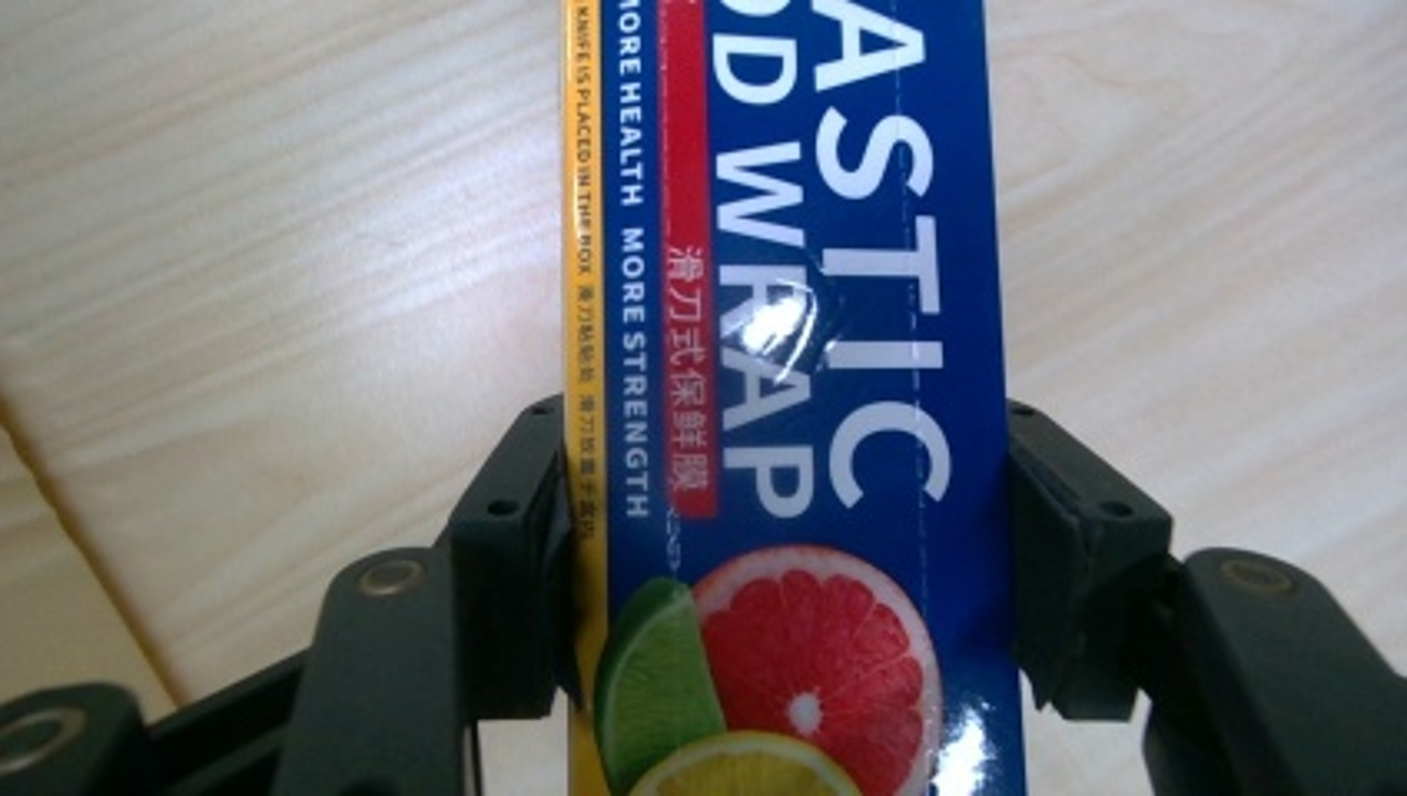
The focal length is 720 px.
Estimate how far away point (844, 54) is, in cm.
9.4
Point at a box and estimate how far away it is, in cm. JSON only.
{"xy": [784, 303], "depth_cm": 8.8}
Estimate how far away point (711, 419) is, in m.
0.085
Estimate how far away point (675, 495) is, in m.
0.084
